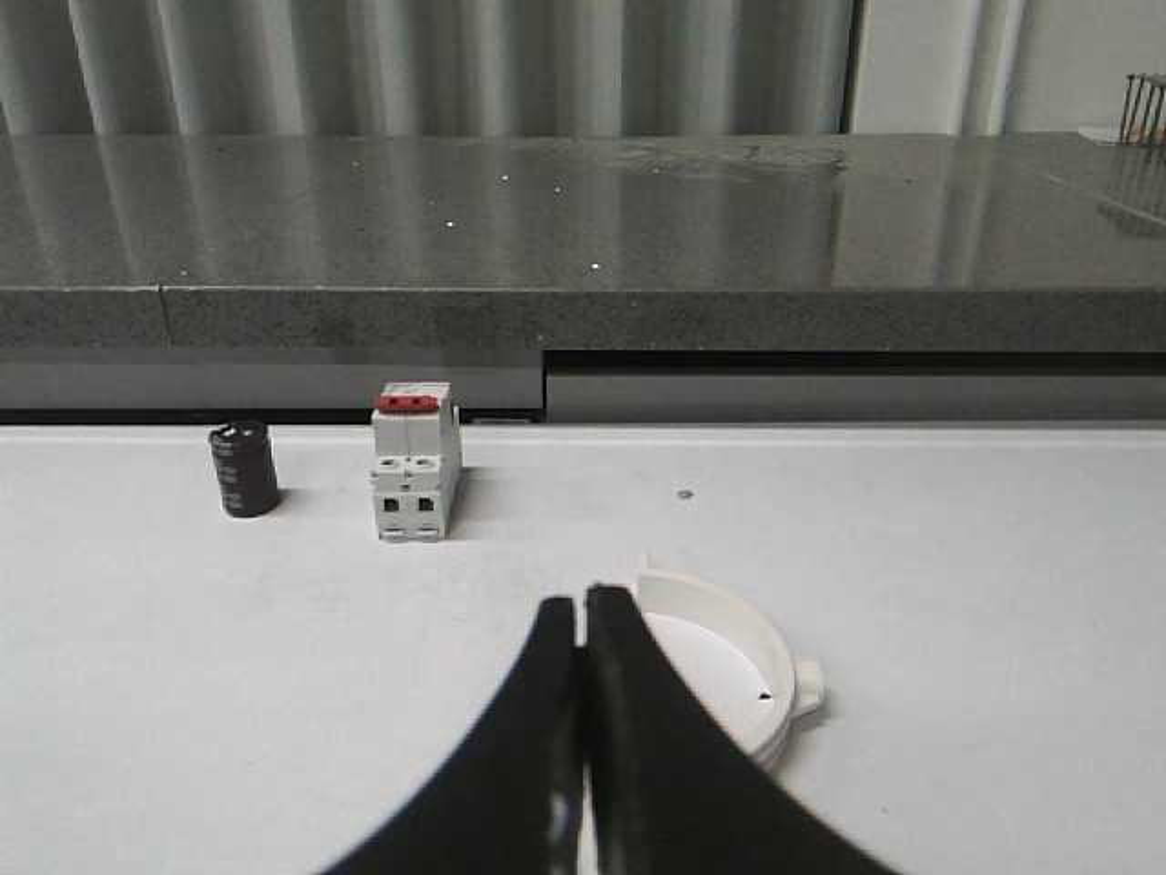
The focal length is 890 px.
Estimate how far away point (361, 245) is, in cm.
62.3
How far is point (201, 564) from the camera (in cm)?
45.4
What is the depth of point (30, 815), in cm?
31.7
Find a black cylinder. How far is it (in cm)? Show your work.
Position in the image: (241, 447)
Edges: (235, 422), (255, 514)
Apparent size = √((255 − 235)² + (514 − 422)²) = 94 px
Real size ≈ 5.2 cm
Distance = focal length × real size ÷ apparent size = 890 × 5.2 ÷ 94 = 49.2 cm
